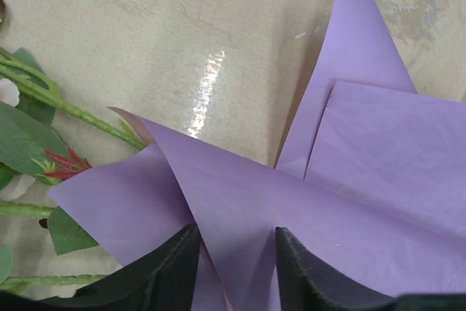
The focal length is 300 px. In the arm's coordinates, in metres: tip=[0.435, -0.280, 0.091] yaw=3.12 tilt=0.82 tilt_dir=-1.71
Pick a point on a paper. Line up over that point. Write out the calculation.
Paper: pixel (392, 203)
Spot straight below the gripper: (236, 232)
Gap right in the picture ≈ 0.125 m
Gap up in the picture ≈ 0.007 m
Picture right, in the arm's axes = (cos(yaw), sin(yaw)) = (cos(3.12), sin(3.12)) = (-1.000, 0.022)
Picture up, in the arm's axes = (-sin(yaw), cos(yaw)) = (-0.022, -1.000)
Move = gap right * picture right + gap up * picture up = 0.125 * (-1.000, 0.022) + 0.007 * (-0.022, -1.000) = (-0.125, -0.004) m
New position = tip + move = (0.435, -0.280) + (-0.125, -0.004) = (0.310, -0.284) m
Length of the move = sqrt((-0.125)^2 + (-0.004)^2) = 0.125 m
Lined up to begin with (within 0.02 m)? 0.125 >= 0.02, so no
